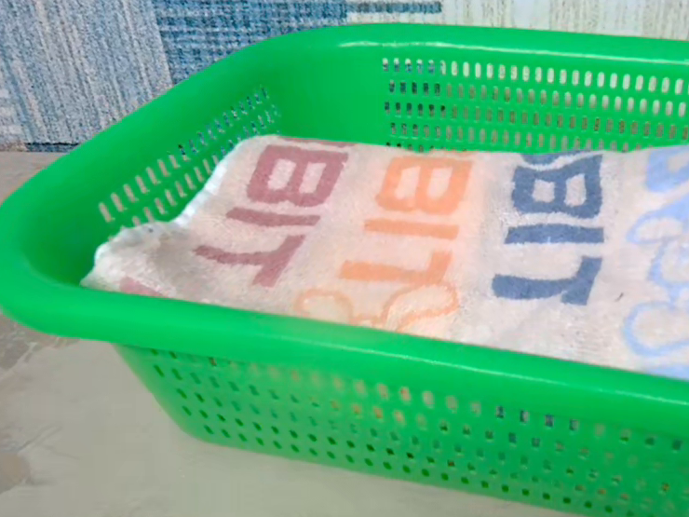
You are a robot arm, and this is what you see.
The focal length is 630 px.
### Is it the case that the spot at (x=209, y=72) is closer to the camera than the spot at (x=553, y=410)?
No

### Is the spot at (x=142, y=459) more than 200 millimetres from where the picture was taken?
Yes

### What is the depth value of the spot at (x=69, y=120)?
569 millimetres

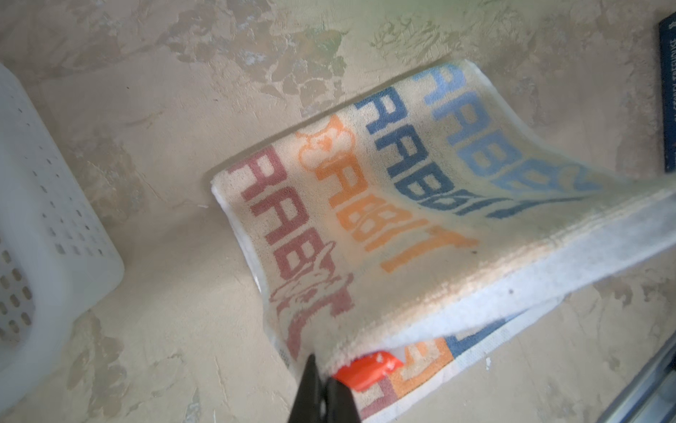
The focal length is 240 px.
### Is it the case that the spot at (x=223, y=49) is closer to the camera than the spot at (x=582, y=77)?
Yes

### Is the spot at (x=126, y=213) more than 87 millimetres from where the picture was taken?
Yes

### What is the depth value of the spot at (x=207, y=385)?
202 millimetres

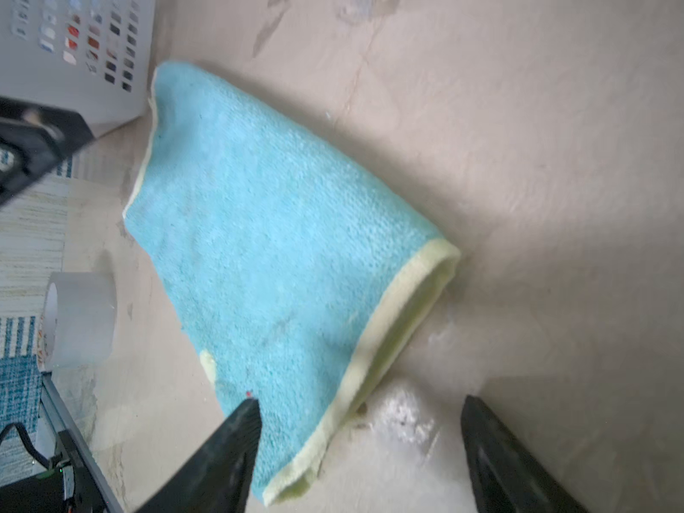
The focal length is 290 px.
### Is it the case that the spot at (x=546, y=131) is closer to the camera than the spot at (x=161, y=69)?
Yes

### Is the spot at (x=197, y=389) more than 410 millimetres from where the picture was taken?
No

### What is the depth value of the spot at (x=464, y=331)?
98 millimetres

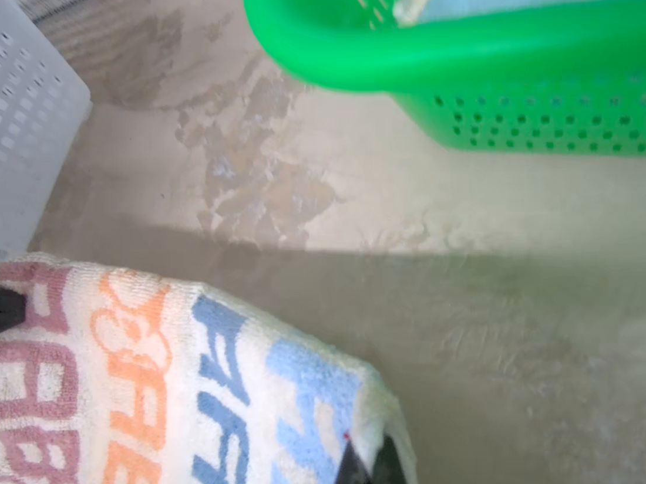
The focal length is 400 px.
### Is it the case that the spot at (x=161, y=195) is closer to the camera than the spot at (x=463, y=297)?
No

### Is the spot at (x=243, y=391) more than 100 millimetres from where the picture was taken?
Yes

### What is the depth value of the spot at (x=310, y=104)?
245 millimetres

